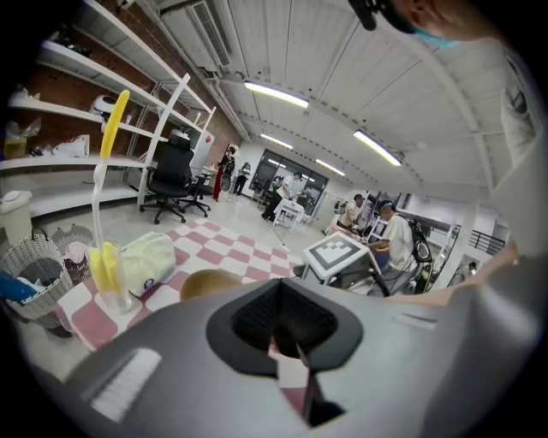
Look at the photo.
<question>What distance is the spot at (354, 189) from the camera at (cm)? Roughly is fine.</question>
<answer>481 cm</answer>
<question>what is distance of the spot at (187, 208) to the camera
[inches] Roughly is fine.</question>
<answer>80 in</answer>
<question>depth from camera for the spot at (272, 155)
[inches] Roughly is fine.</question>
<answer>196 in</answer>
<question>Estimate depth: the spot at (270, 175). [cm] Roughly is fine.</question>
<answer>512 cm</answer>
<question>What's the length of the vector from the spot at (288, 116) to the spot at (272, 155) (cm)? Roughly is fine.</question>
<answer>209 cm</answer>
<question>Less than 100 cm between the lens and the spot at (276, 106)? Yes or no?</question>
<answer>no</answer>
